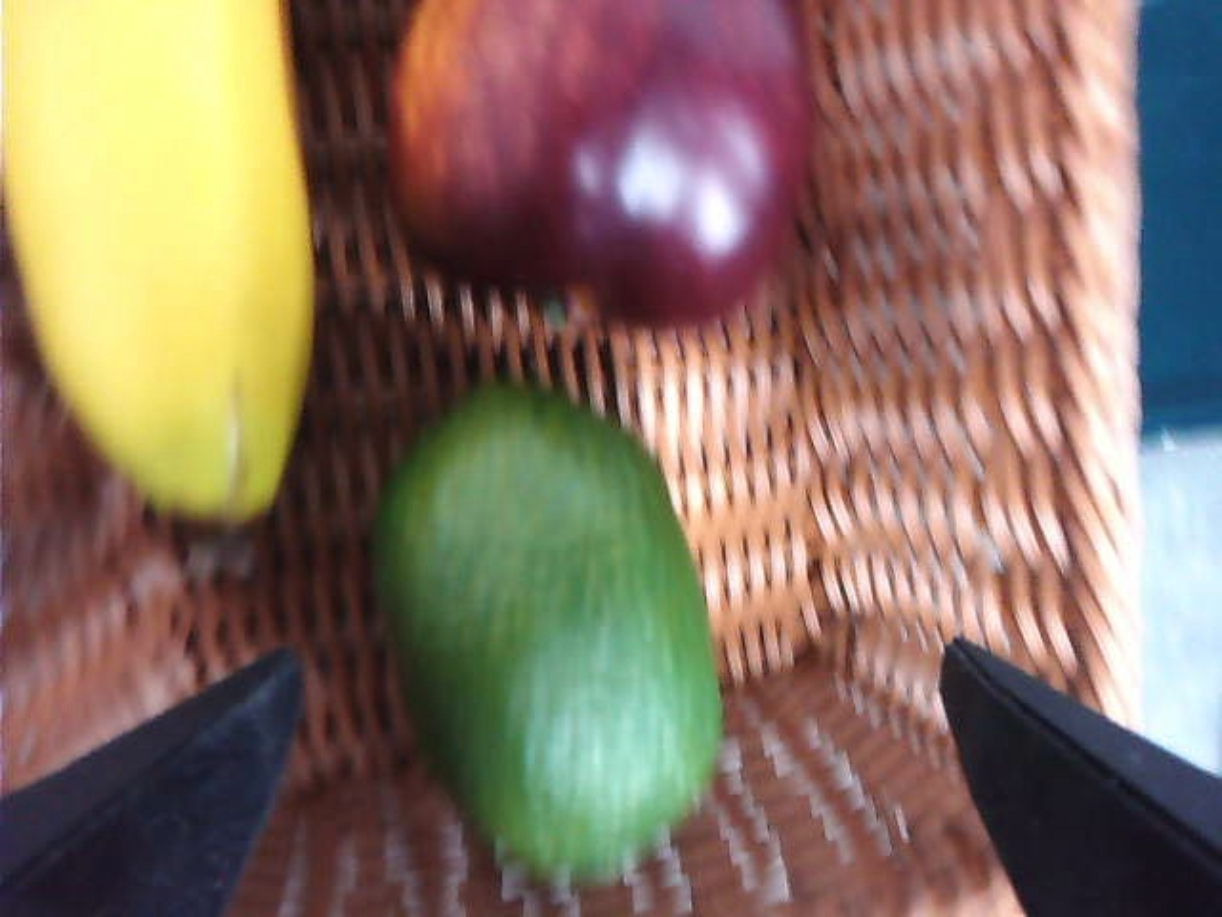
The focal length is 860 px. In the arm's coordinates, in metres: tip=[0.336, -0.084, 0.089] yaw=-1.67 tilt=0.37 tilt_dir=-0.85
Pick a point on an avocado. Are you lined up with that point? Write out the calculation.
Avocado: pixel (545, 633)
Where the gripper would land: (626, 661)
Error right in the image ≈ -0.011 m
Error up in the image ≈ 0.004 m
Image right, in the arm's axes = (cos(yaw), sin(yaw)) = (cos(-1.67), sin(-1.67)) = (-0.099, -0.995)
Image up, in the arm's axes = (-sin(yaw), cos(yaw)) = (0.995, -0.099)
Move = error right * image right + error up * image up = -0.011 * (-0.099, -0.995) + 0.004 * (0.995, -0.099) = (0.005, 0.011) m
New position = tip + move = (0.336, -0.084) + (0.005, 0.011) = (0.341, -0.073) m
Length of the move = sqrt(0.005^2 + 0.011^2) = 0.012 m
Lined up (within 0.02 m)? 0.012 < 0.02, so yes
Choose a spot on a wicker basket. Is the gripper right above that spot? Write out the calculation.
Wicker basket: pixel (917, 383)
Where the gripper would land: (626, 661)
Error right in the image ≈ 0.063 m
Error up in the image ≈ 0.039 m
Image right, in the arm's axes = (cos(yaw), sin(yaw)) = (cos(-1.67), sin(-1.67)) = (-0.099, -0.995)
Image up, in the arm's axes = (-sin(yaw), cos(yaw)) = (0.995, -0.099)
Move = error right * image right + error up * image up = 0.063 * (-0.099, -0.995) + 0.039 * (0.995, -0.099) = (0.033, -0.067) m
New position = tip + move = (0.336, -0.084) + (0.033, -0.067) = (0.369, -0.151) m
Length of the move = sqrt(0.033^2 + (-0.067)^2) = 0.075 m
Lined up (within 0.02 m)? 0.075 >= 0.02, so no
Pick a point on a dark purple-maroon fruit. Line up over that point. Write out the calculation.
Dark purple-maroon fruit: pixel (623, 146)
Where the gripper would land: (626, 661)
Error right in the image ≈ -0.001 m
Error up in the image ≈ 0.070 m
Image right, in the arm's axes = (cos(yaw), sin(yaw)) = (cos(-1.67), sin(-1.67)) = (-0.099, -0.995)
Image up, in the arm's axes = (-sin(yaw), cos(yaw)) = (0.995, -0.099)
Move = error right * image right + error up * image up = -0.001 * (-0.099, -0.995) + 0.070 * (0.995, -0.099) = (0.070, -0.006) m
New position = tip + move = (0.336, -0.084) + (0.070, -0.006) = (0.406, -0.090) m
Length of the move = sqrt(0.070^2 + (-0.006)^2) = 0.070 m
Lined up to begin with (within 0.02 m)? 0.070 >= 0.02, so no
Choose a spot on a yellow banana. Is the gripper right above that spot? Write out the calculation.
Yellow banana: pixel (161, 247)
Where the gripper would land: (626, 661)
Error right in the image ≈ -0.060 m
Error up in the image ≈ 0.058 m
Image right, in the arm's axes = (cos(yaw), sin(yaw)) = (cos(-1.67), sin(-1.67)) = (-0.099, -0.995)
Image up, in the arm's axes = (-sin(yaw), cos(yaw)) = (0.995, -0.099)
Move = error right * image right + error up * image up = -0.060 * (-0.099, -0.995) + 0.058 * (0.995, -0.099) = (0.064, 0.054) m
New position = tip + move = (0.336, -0.084) + (0.064, 0.054) = (0.400, -0.030) m
Length of the move = sqrt(0.064^2 + 0.054^2) = 0.084 m
Lined up (within 0.02 m)? 0.084 >= 0.02, so no
